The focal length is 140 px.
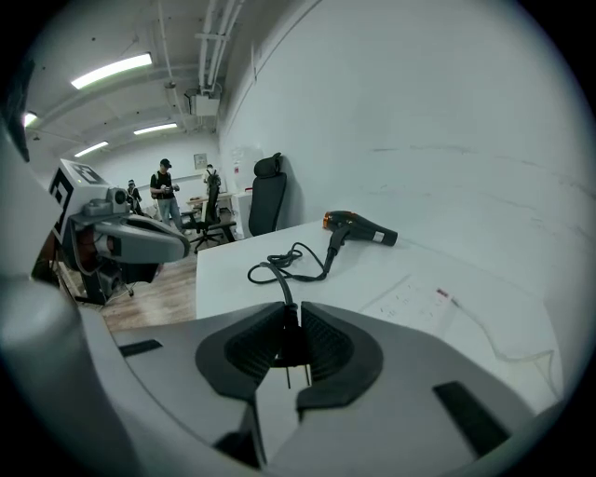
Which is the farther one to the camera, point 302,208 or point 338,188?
point 302,208

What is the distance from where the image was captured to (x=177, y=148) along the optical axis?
329.0 cm

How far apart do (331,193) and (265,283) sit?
0.55 metres

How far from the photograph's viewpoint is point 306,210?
0.87 m

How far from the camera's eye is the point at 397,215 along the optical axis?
429 millimetres

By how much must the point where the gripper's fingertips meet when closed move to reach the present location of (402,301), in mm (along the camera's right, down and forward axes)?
(173, 50, 71)

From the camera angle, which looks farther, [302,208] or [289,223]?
[289,223]

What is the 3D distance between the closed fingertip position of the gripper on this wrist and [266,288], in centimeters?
17.6

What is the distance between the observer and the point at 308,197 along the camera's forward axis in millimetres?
826

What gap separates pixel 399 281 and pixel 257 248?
39.0 cm

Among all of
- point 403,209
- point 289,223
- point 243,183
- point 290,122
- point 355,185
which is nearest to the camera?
point 403,209

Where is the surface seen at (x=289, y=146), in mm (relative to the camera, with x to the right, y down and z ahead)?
(-50, -598, 857)

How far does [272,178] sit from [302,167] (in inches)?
10.31

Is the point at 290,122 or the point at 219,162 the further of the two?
the point at 219,162

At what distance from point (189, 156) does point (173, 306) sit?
15.538 ft

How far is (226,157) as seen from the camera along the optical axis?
9.897 ft

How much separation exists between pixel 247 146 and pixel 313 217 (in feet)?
3.35

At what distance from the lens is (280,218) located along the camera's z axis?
121.2cm

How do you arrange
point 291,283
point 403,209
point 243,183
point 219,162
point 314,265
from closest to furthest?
point 291,283 → point 314,265 → point 403,209 → point 243,183 → point 219,162

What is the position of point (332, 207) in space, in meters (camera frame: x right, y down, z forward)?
(0.181, -0.141, 0.683)

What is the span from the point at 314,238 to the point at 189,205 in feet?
9.01

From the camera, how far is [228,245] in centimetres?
45.9

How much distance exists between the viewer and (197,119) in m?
2.83

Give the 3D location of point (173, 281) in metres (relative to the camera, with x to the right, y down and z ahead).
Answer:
(-1.499, 0.566, 1.350)

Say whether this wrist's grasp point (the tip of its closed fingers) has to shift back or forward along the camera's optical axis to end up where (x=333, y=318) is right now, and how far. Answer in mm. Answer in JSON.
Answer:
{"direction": "back", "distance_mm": 27}

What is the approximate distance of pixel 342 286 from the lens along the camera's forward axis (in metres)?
0.26

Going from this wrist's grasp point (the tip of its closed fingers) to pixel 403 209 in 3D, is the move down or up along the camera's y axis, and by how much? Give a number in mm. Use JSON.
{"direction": "up", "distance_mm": 142}
